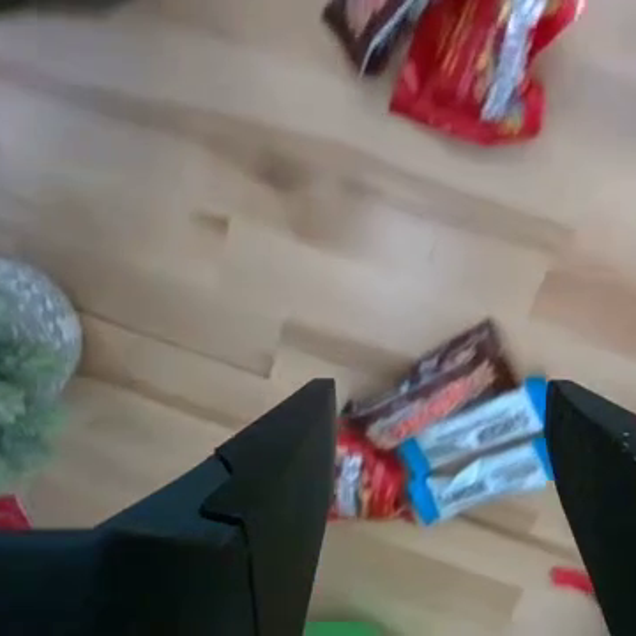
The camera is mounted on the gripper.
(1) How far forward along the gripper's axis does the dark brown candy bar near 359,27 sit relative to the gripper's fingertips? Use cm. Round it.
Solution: roughly 19 centimeters
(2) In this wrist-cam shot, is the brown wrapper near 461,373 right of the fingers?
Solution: yes
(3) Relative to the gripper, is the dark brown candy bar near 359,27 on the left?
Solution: yes
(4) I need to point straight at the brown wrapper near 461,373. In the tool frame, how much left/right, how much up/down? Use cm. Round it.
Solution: right: 2 centimeters / down: 8 centimeters
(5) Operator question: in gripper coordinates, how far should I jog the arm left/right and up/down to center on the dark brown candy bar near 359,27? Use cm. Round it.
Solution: left: 3 centimeters / up: 9 centimeters
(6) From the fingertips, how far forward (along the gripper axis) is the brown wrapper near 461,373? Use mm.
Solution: roughly 179 millimeters
